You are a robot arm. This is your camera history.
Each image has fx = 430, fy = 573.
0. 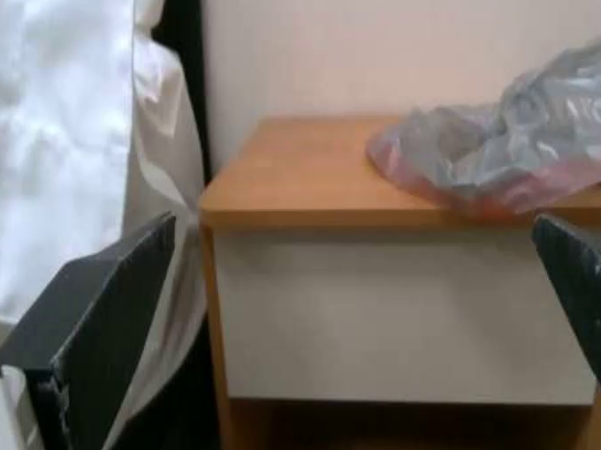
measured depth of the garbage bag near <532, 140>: 31.0 cm.
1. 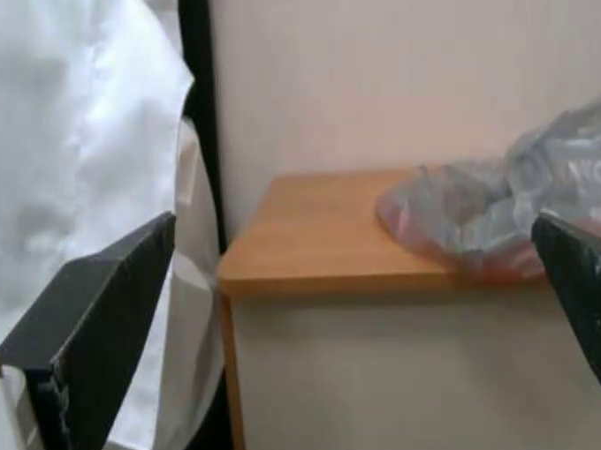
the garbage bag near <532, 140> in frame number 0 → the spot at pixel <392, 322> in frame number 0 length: 16.8 cm.
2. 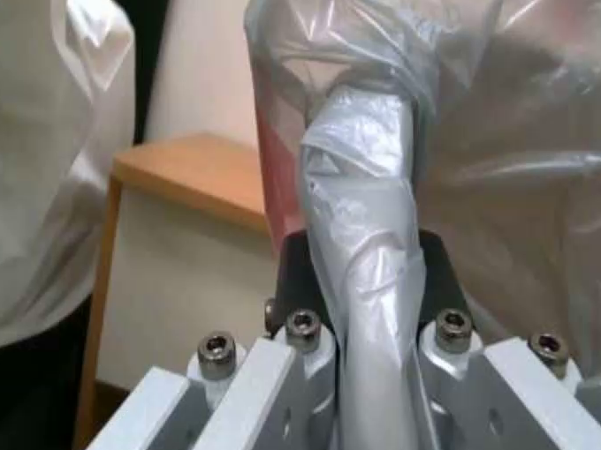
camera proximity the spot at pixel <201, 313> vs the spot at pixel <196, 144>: The spot at pixel <201, 313>.
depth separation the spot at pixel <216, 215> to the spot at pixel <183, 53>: 30.1 cm.
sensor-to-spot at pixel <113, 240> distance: 37.8 cm.
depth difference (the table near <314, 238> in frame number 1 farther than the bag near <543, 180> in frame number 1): 9.4 cm.
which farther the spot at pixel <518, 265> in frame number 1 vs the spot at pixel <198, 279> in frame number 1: The spot at pixel <198, 279> in frame number 1.
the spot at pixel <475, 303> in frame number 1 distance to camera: 38.1 cm.
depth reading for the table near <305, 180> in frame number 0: 42.6 cm.
